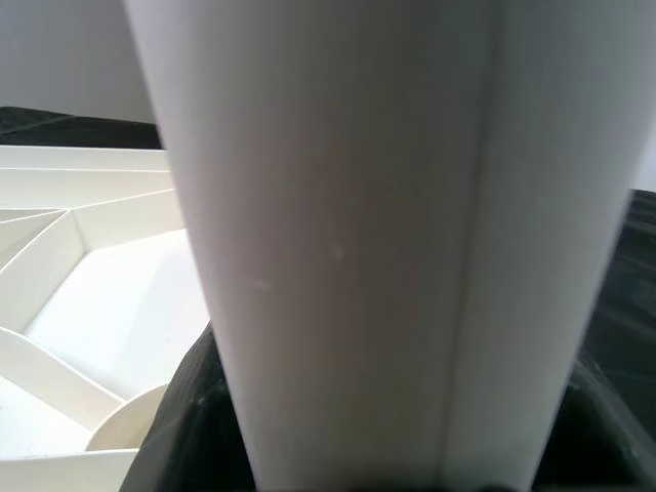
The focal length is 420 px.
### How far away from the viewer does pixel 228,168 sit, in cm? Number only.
4.9

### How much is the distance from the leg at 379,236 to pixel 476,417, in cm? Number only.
3.2

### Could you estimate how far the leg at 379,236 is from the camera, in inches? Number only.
1.8

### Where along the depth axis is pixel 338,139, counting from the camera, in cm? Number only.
4.3

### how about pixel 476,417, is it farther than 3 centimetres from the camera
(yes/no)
Yes.

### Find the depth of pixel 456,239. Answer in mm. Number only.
47

